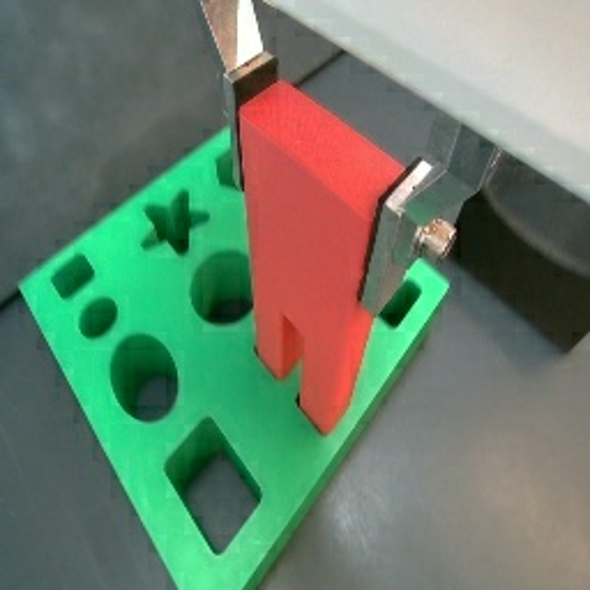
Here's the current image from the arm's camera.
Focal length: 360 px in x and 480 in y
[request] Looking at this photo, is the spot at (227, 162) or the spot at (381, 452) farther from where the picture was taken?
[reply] spot at (227, 162)
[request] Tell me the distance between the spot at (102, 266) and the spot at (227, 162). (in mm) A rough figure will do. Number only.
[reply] 137
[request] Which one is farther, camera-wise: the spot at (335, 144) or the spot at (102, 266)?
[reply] spot at (102, 266)
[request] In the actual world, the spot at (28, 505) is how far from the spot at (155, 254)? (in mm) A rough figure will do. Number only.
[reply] 157
